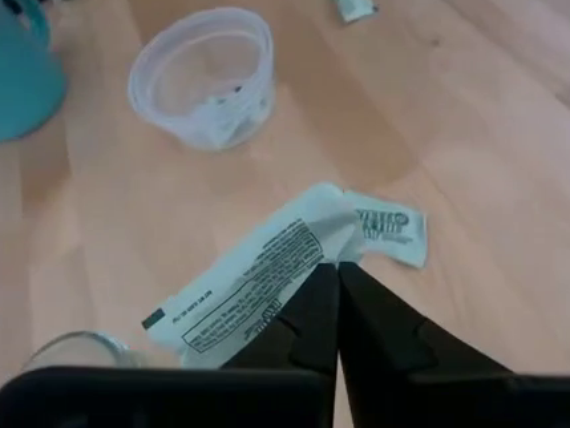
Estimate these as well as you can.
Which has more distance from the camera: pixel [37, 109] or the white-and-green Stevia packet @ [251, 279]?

Pixel [37, 109] is the farther one.

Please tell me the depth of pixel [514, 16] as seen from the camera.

Maybe 31.2 cm.

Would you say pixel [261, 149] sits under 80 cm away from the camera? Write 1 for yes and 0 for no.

1

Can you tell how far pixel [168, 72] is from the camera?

32.4 cm from the camera.

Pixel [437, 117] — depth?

29.1 cm or so.

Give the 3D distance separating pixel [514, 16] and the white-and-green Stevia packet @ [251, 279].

31.2 cm or so.

